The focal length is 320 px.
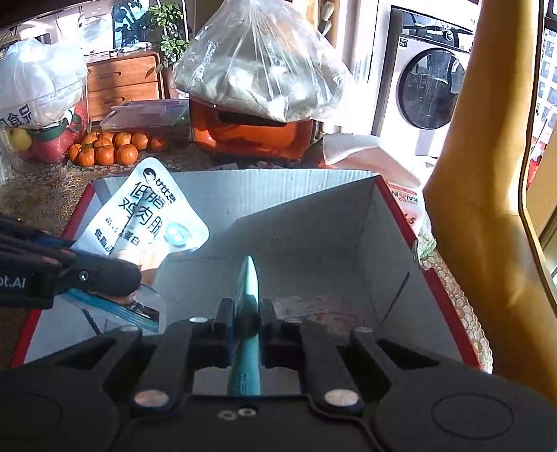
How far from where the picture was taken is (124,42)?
4.897 ft

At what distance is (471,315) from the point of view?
0.306 metres

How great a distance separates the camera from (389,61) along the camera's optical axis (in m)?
1.348

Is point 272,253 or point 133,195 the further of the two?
point 272,253

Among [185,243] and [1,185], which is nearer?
[185,243]

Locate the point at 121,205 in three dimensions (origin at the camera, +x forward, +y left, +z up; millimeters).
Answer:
(174, 92, 12)

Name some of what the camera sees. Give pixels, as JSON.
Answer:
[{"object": "teal knife", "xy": [249, 294]}]

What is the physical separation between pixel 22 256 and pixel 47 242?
0.068m

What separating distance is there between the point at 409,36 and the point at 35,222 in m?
1.603

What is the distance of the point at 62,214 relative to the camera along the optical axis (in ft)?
1.254

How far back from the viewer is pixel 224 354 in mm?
91

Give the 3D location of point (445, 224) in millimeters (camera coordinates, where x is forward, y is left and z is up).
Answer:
(487, -279, 3)

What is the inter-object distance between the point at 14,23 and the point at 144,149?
1752mm

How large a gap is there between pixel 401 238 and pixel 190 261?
0.215m

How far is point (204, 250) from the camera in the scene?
1.083ft

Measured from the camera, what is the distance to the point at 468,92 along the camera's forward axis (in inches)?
16.58

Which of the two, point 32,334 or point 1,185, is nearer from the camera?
point 32,334

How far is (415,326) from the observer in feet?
0.730
